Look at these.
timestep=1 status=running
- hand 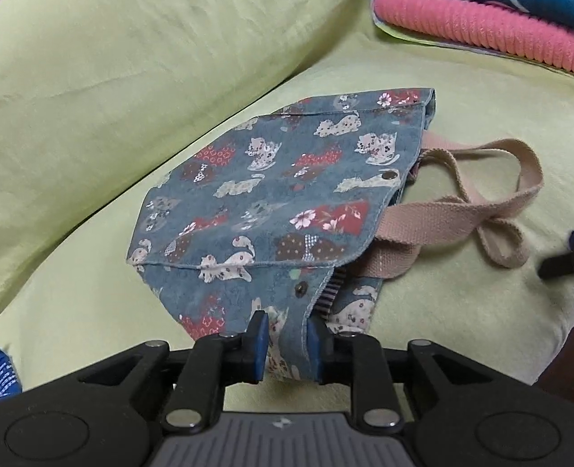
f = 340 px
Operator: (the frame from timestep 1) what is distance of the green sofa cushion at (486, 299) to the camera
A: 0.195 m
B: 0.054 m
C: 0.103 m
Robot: A
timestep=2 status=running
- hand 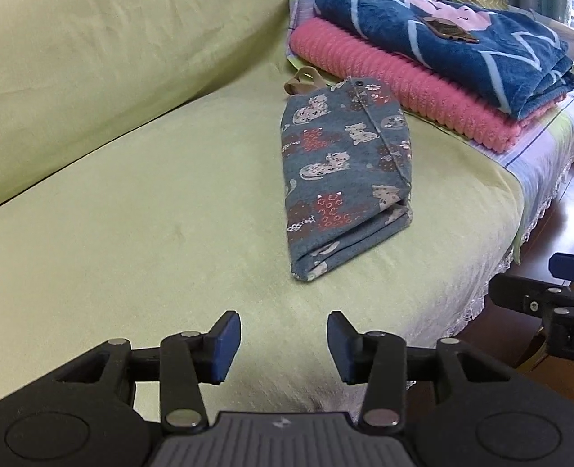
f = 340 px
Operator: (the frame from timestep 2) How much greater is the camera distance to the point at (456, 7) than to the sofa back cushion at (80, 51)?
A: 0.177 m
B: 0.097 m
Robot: B
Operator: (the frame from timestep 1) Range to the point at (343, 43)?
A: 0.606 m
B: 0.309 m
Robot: A
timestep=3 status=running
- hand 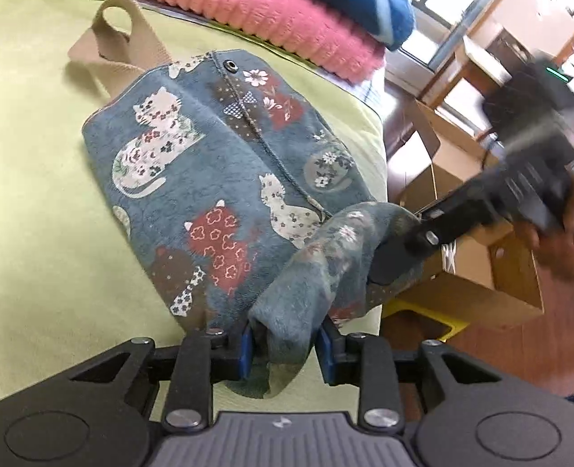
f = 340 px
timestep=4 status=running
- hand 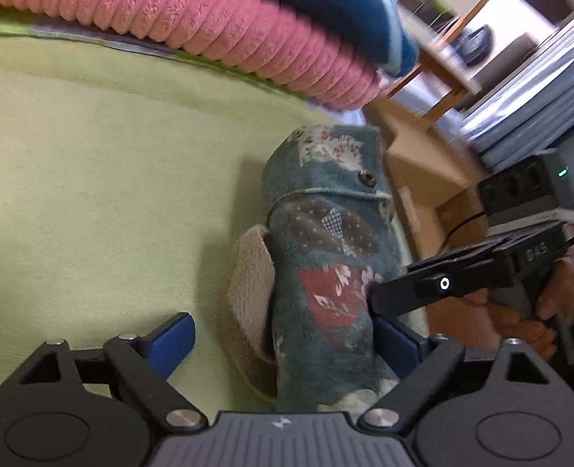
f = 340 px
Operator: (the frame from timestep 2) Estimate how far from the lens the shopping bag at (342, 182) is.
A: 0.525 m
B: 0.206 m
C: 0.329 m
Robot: C
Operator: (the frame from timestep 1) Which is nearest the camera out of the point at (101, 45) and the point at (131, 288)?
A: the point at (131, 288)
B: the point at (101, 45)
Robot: A
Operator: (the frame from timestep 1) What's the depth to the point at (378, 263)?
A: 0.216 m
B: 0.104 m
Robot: A
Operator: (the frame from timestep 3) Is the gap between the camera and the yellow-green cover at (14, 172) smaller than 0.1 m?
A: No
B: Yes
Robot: A
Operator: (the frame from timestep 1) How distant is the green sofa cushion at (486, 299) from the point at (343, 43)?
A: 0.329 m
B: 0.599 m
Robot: B
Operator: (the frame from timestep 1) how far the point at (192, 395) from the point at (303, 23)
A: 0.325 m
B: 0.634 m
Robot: B
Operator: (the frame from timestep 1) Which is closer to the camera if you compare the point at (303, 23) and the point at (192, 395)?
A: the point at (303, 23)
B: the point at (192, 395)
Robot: B
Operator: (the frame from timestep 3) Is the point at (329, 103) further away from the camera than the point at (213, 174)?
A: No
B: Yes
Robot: B
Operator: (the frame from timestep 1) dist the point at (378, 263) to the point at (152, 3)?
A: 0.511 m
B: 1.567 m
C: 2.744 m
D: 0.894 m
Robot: A
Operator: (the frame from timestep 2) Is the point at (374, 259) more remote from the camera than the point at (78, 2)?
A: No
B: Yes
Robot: A
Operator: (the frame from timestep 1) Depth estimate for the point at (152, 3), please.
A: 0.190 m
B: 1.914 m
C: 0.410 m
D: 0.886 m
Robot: C
